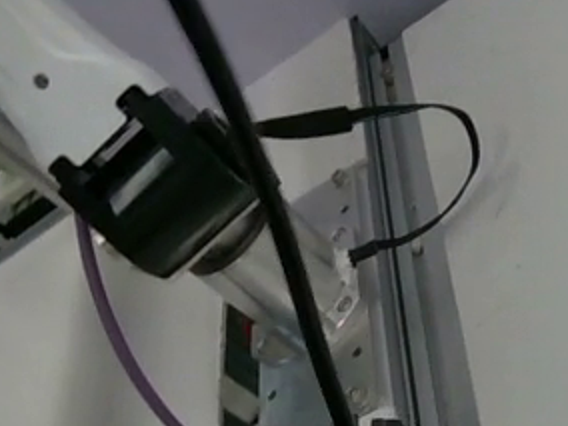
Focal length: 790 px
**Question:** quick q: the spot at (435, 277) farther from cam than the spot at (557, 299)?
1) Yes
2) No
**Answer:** 1)

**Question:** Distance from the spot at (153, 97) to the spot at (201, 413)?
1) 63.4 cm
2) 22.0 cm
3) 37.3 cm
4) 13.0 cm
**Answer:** 2)

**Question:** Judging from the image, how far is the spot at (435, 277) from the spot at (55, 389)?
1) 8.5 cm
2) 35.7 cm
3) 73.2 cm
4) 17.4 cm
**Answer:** 2)

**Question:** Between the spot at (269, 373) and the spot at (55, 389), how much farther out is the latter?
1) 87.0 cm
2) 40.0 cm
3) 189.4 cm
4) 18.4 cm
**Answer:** 4)

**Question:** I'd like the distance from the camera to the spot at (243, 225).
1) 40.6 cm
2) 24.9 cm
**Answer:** 1)

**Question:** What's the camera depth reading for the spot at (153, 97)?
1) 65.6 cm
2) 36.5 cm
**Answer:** 2)

